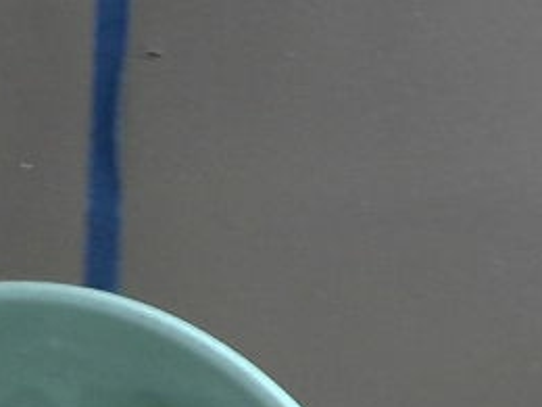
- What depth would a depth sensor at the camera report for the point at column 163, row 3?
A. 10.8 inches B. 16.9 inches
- A
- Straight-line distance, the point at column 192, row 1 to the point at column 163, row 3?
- 0.3 inches.
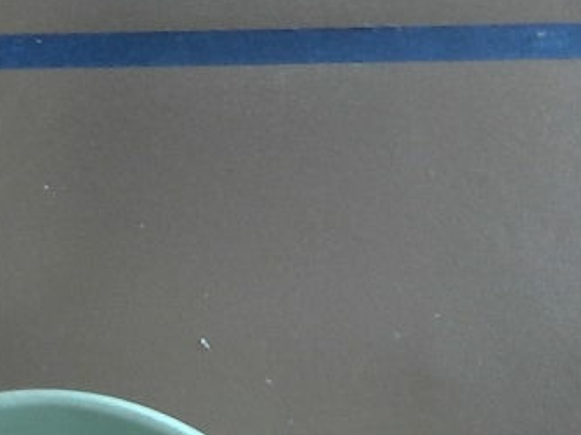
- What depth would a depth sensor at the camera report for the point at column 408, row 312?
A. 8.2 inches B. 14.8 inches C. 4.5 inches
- A
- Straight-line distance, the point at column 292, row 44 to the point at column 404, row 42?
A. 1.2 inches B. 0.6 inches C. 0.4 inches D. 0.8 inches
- A
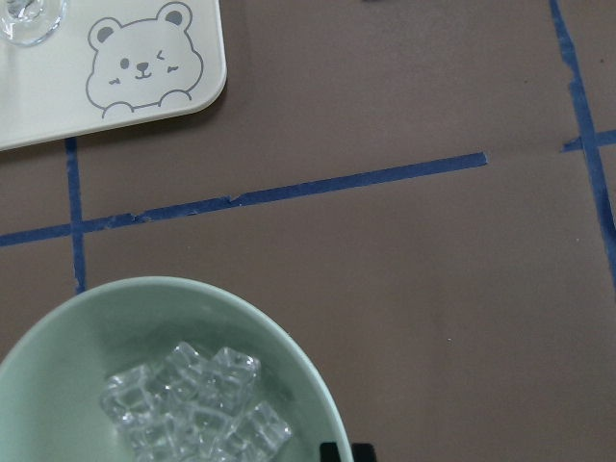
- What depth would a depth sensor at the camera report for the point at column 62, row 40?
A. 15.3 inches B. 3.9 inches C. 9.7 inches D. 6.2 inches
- A
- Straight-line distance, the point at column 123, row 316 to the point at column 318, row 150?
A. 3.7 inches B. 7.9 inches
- B
